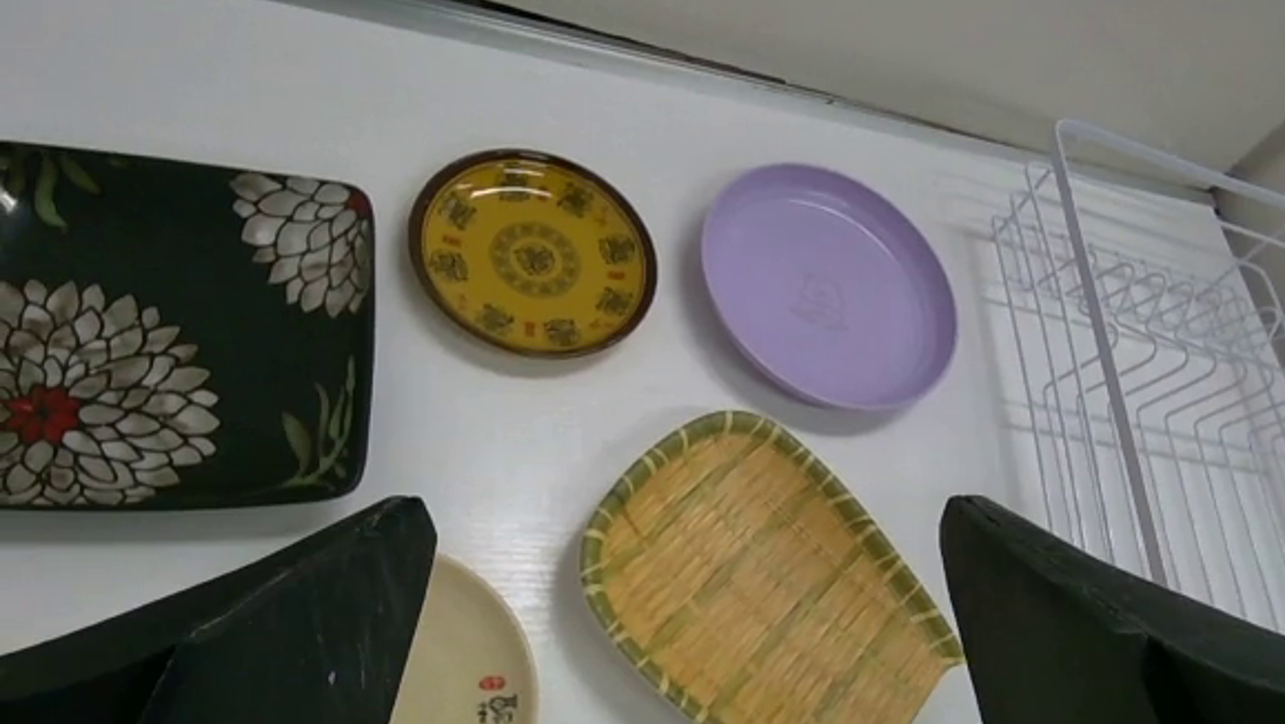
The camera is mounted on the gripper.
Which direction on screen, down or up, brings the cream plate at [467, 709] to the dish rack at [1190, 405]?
Up.
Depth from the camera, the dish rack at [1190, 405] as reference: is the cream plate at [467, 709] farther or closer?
Closer.
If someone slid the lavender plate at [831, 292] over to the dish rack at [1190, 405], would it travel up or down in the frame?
Down.
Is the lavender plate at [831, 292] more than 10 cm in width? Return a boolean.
True
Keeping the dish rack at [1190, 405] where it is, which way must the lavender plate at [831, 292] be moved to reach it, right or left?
Right.
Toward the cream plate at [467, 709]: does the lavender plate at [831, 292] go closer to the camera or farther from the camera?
Closer.
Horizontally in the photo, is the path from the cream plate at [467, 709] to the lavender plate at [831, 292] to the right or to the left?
Right.
